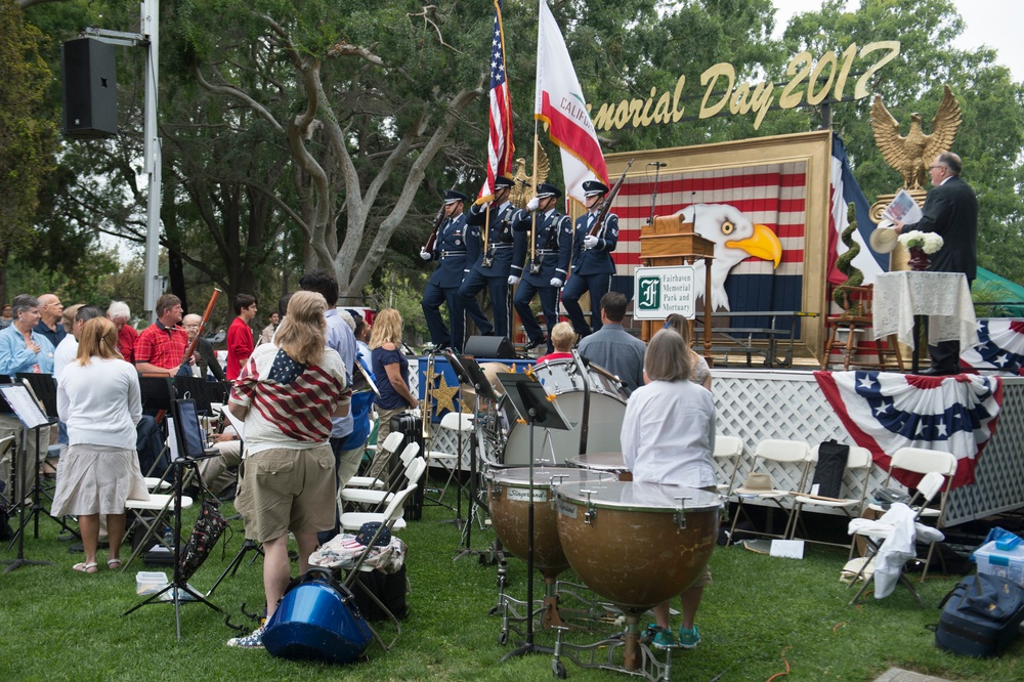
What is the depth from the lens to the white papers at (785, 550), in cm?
757.4
